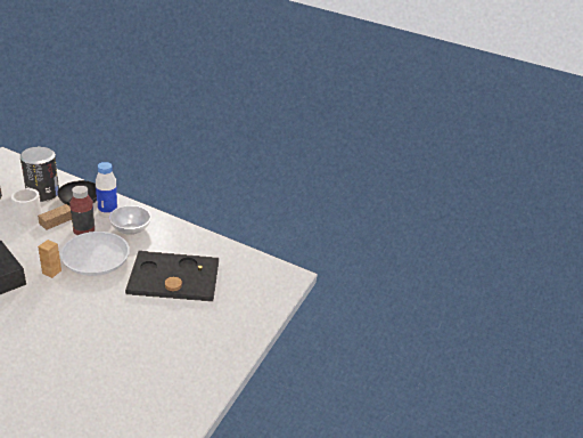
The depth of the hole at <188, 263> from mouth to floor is 0.8 cm.
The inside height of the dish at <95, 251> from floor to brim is 1.6 cm.
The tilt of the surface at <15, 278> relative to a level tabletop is 90°.
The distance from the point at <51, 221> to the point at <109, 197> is 13.3 cm.
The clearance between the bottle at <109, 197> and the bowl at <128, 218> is 1.9 cm.
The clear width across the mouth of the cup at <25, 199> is 4.7 cm.
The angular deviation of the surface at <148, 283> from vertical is 90°.
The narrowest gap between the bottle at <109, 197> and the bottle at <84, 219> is 3.6 cm.
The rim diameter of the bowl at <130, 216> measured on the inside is 8.6 cm.
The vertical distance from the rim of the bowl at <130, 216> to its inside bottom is 3.3 cm.
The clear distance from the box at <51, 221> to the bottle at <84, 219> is 2.6 cm.
